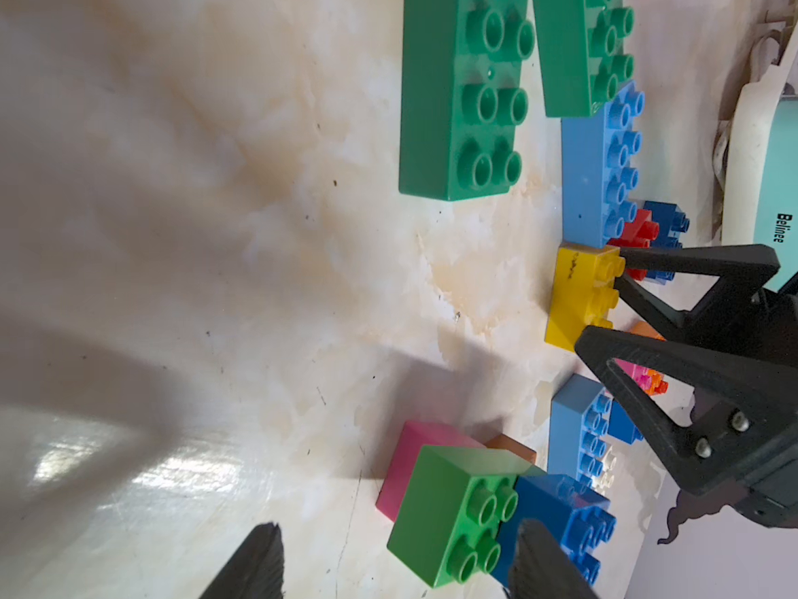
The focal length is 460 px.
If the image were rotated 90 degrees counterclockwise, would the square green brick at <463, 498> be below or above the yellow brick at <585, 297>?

Below.

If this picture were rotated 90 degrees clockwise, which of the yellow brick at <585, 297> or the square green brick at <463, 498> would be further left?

The square green brick.

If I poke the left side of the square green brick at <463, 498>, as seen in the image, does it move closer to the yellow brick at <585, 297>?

Yes.

